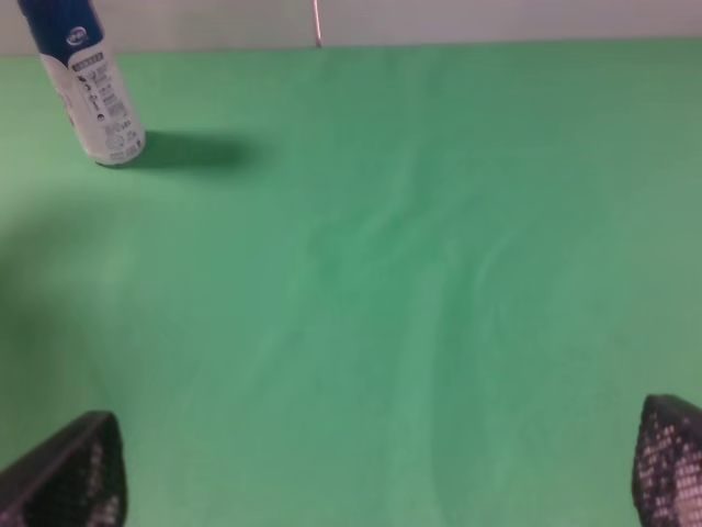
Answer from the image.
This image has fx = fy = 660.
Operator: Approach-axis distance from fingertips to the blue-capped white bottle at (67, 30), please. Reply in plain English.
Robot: In the pointing direction, the distance still to close between the jaws and the blue-capped white bottle is 38.6 centimetres.
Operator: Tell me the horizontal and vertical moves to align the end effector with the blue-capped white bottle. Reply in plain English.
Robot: The alignment correction needed for the blue-capped white bottle in the gripper's frame is 19.6 centimetres to the left and 4.9 centimetres up.
